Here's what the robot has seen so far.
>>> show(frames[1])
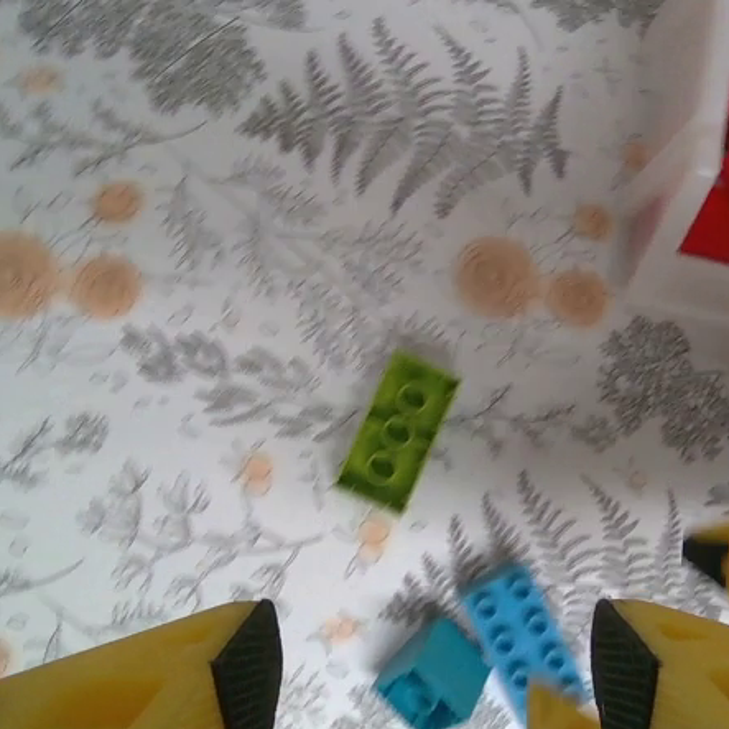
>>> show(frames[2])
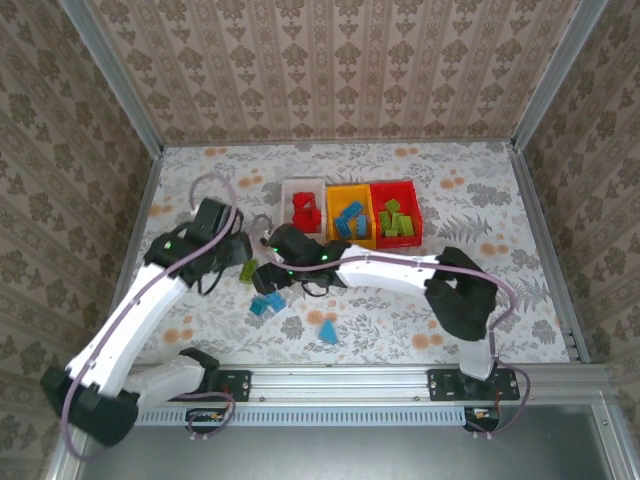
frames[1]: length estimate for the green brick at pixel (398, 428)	0.06 metres
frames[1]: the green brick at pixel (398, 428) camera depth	0.27 metres
